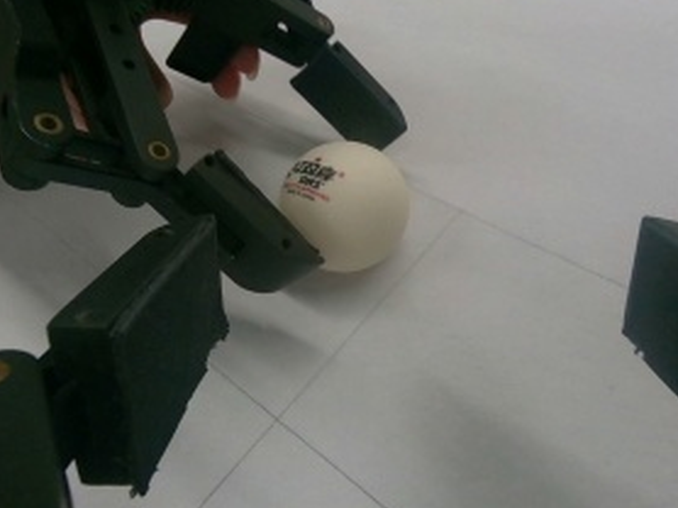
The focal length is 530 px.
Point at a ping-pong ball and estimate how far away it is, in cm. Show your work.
Position in the image: (345, 201)
Opposite edges: (312, 152), (387, 254)
Apparent size = √((387 − 312)² + (254 − 152)²) = 127 px
True size ≈ 3.7 cm
Depth = focal length × true size ÷ apparent size = 530 × 3.7 ÷ 127 = 15.4 cm
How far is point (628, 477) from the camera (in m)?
0.124
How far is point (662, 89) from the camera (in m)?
0.227
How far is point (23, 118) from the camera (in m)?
0.109
